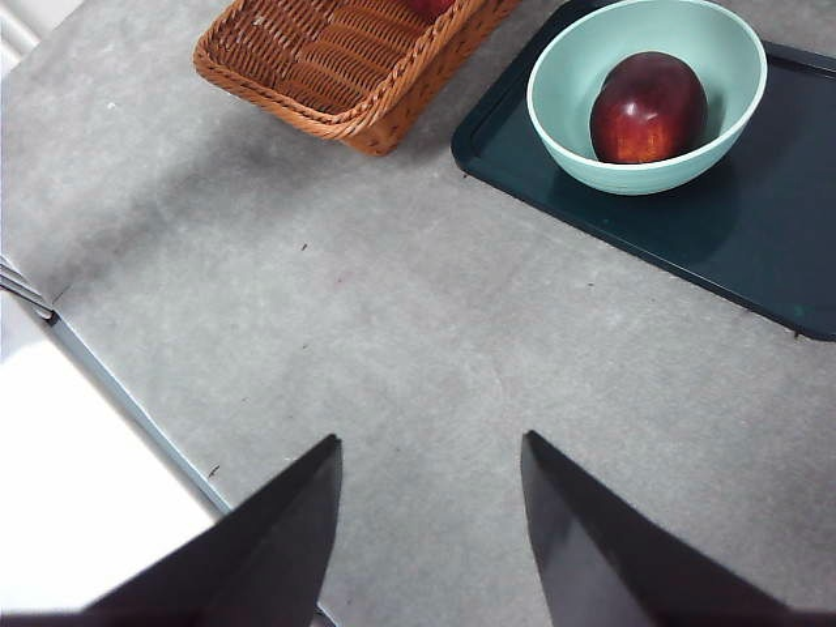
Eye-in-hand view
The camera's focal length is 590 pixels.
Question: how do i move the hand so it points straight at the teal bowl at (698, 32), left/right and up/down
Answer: right: 14.9 centimetres, up: 9.8 centimetres

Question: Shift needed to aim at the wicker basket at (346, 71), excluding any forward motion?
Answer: left: 6.4 centimetres, up: 8.0 centimetres

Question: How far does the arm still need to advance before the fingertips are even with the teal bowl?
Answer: 25.8 centimetres

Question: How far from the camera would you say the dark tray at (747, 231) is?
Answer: 31.9 centimetres

